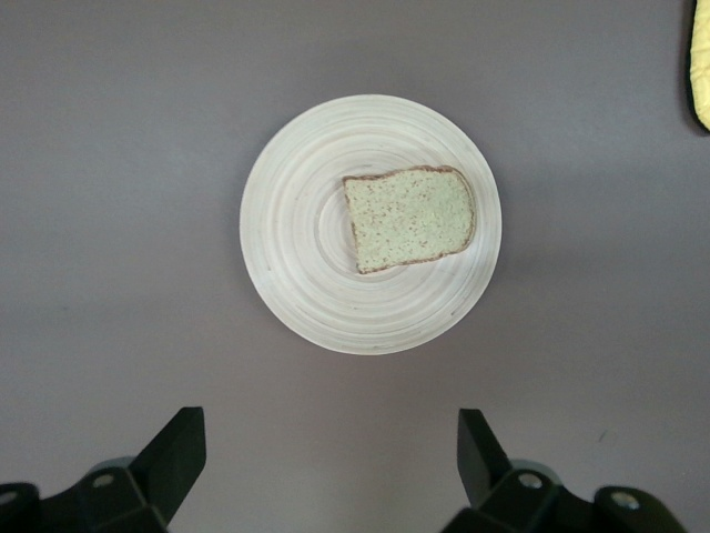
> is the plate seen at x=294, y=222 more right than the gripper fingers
No.
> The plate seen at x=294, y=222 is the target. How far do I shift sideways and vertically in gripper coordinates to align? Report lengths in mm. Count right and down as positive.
[-66, -89]
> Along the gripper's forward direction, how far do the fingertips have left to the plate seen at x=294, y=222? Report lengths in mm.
356
